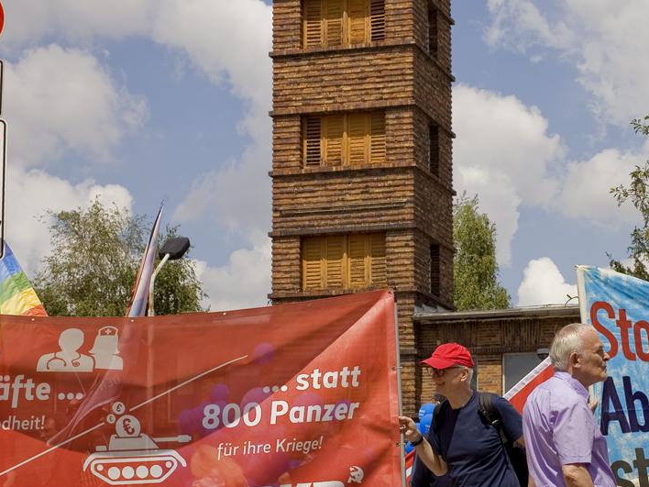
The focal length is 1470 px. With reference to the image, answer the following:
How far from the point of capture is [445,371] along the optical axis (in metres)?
8.52

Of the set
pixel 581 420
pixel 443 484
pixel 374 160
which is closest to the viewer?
pixel 581 420

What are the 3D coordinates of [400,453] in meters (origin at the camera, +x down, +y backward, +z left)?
(1.29, -8.95, -0.46)

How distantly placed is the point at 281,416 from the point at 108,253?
44.4 m

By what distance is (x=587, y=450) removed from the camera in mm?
6654

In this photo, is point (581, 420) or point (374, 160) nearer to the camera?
point (581, 420)

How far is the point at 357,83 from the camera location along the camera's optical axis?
42.2m

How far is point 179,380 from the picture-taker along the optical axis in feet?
29.8

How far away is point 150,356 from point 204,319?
40 cm

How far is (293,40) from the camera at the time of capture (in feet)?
141

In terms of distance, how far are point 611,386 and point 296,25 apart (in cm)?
3632

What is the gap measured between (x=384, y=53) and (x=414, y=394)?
32.4ft

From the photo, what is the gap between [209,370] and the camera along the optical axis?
9101mm

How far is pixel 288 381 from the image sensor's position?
907 cm

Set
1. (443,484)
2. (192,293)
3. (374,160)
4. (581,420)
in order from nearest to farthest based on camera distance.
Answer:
(581,420), (443,484), (374,160), (192,293)

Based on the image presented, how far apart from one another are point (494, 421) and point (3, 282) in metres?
4.48

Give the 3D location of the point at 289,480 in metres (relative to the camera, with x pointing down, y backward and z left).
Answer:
(1.44, -8.94, 0.22)

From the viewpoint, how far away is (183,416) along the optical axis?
29.6 feet

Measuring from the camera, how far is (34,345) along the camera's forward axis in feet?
29.7

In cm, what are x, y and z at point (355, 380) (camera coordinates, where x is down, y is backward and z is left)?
(85, -907, -19)

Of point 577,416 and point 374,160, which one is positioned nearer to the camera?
point 577,416

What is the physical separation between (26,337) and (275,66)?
34587mm

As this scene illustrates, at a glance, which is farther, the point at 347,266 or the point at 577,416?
the point at 347,266
